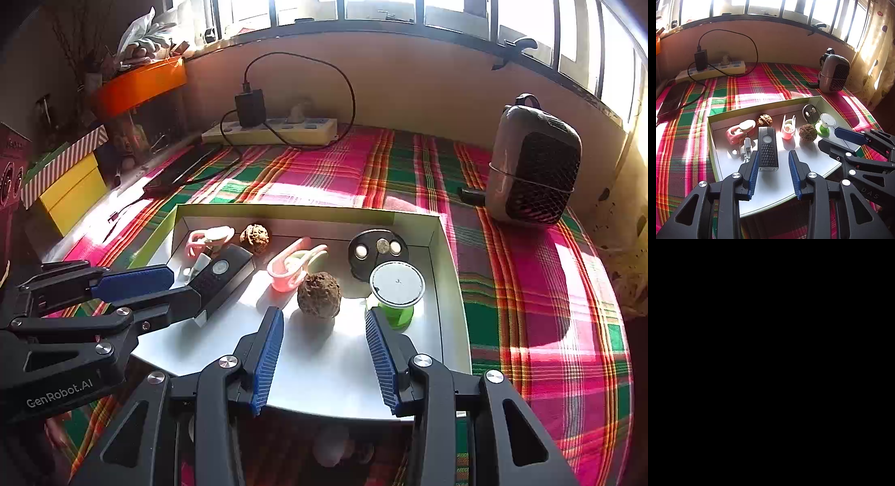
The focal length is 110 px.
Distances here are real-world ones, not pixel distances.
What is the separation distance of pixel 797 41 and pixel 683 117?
0.515 meters

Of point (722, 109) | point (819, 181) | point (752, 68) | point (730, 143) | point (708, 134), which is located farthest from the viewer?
point (752, 68)

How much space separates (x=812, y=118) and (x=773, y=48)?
0.376 metres

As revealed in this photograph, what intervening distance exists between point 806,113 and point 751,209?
19.0cm

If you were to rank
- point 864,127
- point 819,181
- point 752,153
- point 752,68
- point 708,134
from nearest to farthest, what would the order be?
point 819,181 → point 752,153 → point 708,134 → point 864,127 → point 752,68

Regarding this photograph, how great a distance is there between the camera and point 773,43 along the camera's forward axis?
1.323 ft

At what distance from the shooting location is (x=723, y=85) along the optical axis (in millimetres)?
282

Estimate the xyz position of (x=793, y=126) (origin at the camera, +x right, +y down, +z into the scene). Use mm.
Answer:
(30, 12, 191)

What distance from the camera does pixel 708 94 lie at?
24.9 cm

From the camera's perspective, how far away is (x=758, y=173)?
14.3 cm

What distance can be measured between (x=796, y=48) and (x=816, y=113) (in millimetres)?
383

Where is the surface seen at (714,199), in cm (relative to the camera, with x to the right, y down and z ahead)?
(-4.5, 5.9, 6.0)

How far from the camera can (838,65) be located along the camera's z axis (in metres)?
0.269

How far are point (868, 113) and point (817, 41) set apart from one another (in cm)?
40.3

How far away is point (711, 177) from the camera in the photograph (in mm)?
125

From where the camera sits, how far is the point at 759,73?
1.191 feet

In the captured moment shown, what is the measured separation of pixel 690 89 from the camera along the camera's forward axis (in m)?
0.255

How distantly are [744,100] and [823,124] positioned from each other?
17.3cm

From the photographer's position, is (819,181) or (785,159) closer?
(819,181)

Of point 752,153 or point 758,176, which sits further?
point 758,176

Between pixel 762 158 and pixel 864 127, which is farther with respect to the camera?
pixel 864 127

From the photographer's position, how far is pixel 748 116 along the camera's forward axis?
0.191 m

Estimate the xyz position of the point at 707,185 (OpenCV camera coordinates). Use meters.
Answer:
(-0.049, 0.046, 0.059)
